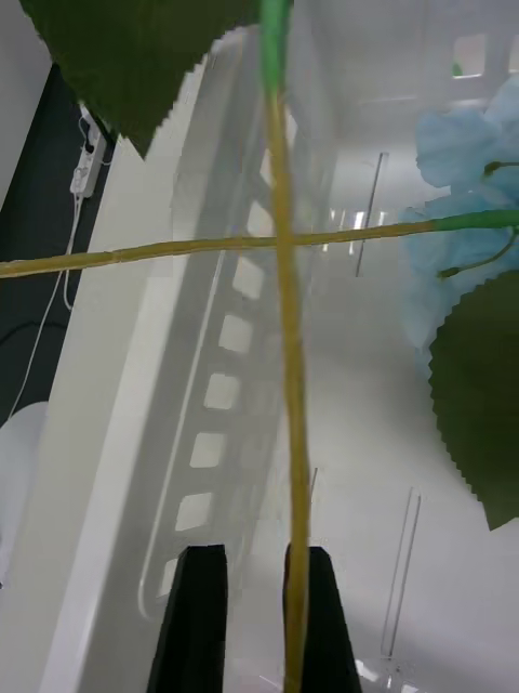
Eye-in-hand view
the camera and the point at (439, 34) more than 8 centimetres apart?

Yep

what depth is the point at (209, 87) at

Around 16.5 centimetres

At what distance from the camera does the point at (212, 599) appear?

Around 8.9 centimetres

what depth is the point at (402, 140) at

Around 24.1 centimetres

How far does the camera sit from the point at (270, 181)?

Around 19.4 centimetres

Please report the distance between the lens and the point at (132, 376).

Around 15.2 centimetres

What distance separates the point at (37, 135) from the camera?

Around 39.9 centimetres

